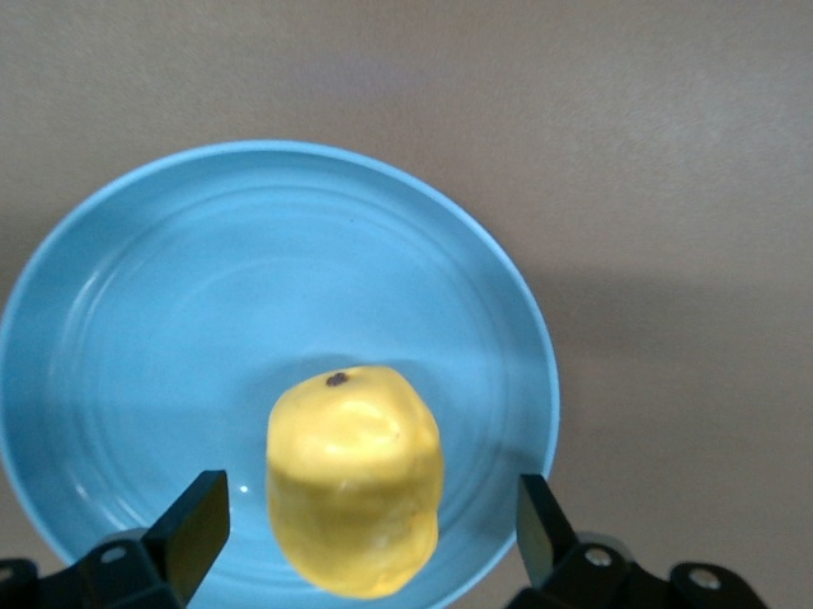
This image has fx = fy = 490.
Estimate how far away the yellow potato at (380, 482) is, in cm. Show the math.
True span ~ 6.1 cm
Edge pixels: (266, 482), (442, 482)
Apparent span = 442 - 266 = 176 px
Distance from the camera = focal length * true span / apparent span = 490 * 6.1 / 176 = 17.0 cm
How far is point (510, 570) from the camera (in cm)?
22.2
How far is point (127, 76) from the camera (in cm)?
16.6
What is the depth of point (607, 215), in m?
0.190
